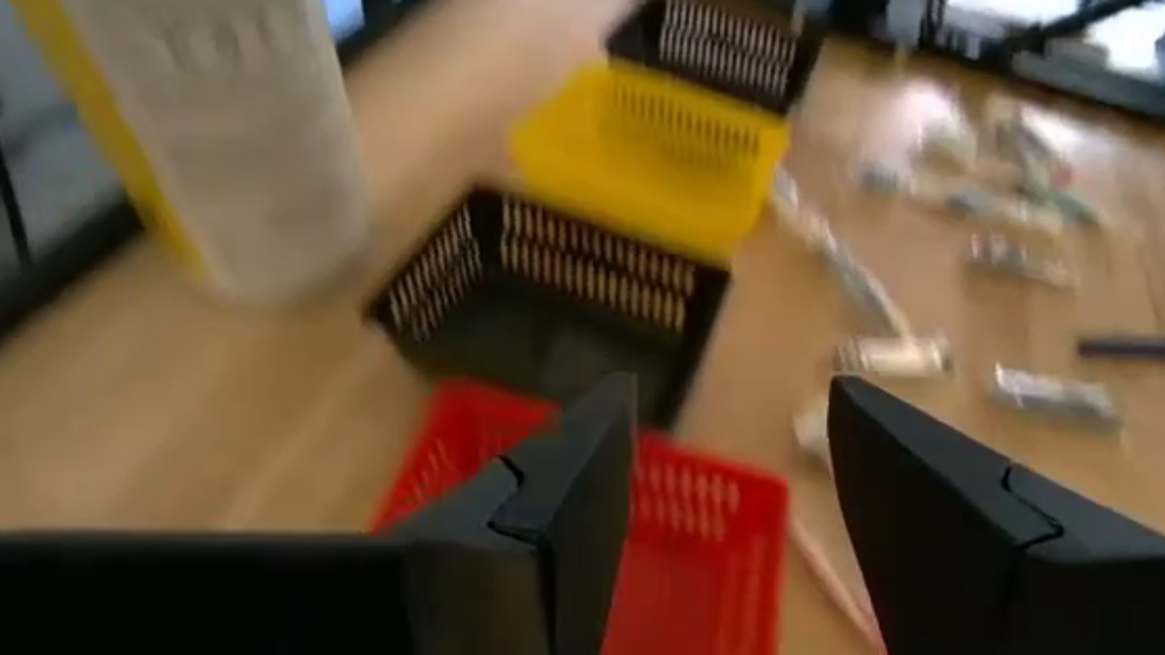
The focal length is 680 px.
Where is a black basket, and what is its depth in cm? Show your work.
Position in the image: (738, 53)
Edges: (630, 15), (806, 77)
Size in the image = √((806 - 630)² + (77 - 15)²) = 187 px
Actual size ≈ 15.1 cm
Depth = focal length · actual size / size in the image = 680 · 15.1 / 187 = 54.9 cm
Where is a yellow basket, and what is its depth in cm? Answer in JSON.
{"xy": [646, 153], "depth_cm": 48.8}
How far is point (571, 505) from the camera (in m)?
0.066
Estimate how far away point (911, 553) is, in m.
0.076
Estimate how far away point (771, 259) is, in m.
0.450
